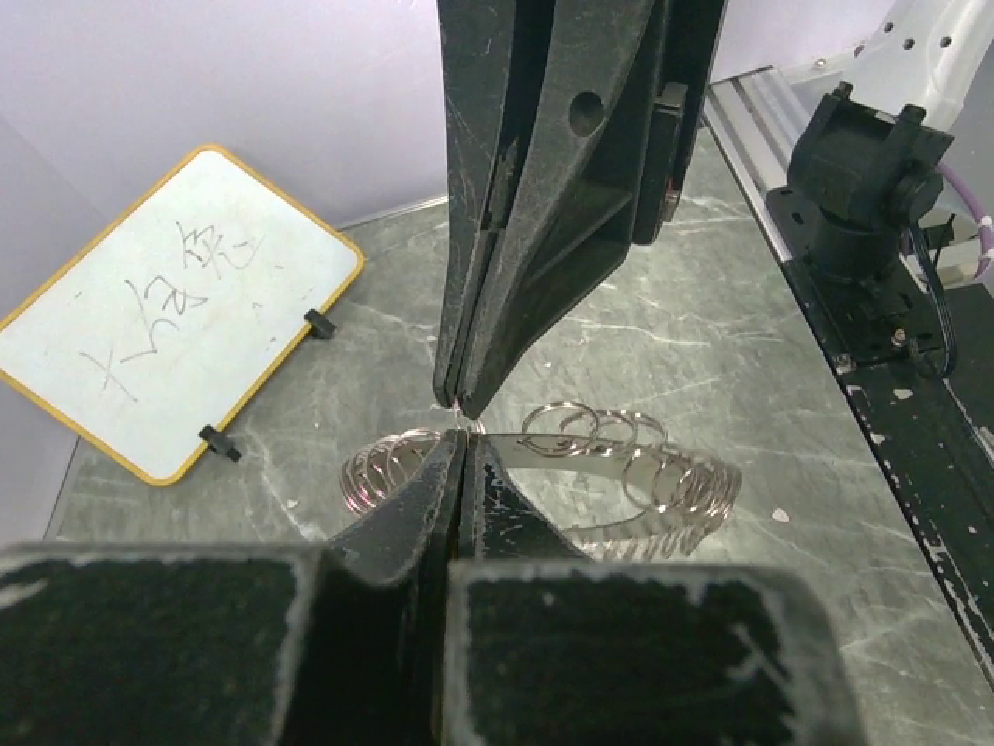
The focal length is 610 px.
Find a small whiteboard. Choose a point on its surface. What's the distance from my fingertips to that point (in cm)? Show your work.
Where the fingertips would meet: at (500, 454), depth ≈ 14.9 cm
Small whiteboard: at (157, 333), depth ≈ 56.7 cm
Forward = object depth - fingertip depth = 56.7 - 14.9 = 41.8 cm
Right of the fingertips ≈ -31.9 cm
Down from the fingertips ≈ -6.0 cm
Distance = sqrt(forward^2 + right^2 + down^2) = sqrt(41.8^2 + (-31.9)^2 + (-6.0)^2) = 52.9 cm
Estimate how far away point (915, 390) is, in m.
0.429
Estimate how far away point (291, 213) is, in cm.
62.7
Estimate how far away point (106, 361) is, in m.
0.550
